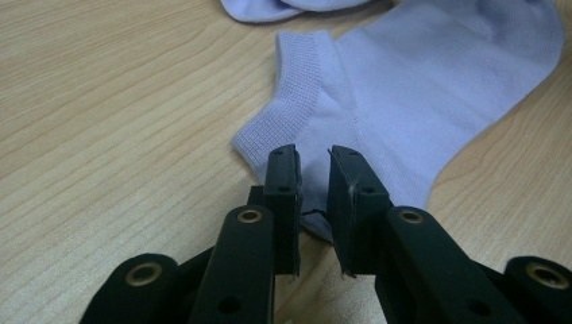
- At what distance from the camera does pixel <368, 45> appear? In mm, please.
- 148 millimeters
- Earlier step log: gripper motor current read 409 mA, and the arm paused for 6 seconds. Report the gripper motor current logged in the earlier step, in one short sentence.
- The gripper motor current was 409 mA.
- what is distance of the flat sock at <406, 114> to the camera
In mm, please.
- 129 millimeters
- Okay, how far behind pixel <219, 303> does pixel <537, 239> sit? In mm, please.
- 63 millimeters
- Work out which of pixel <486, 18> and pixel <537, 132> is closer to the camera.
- pixel <537, 132>
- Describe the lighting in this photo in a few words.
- Dim, with soft shadows
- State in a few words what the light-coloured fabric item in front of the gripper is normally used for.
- Covering a foot
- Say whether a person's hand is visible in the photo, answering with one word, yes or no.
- No
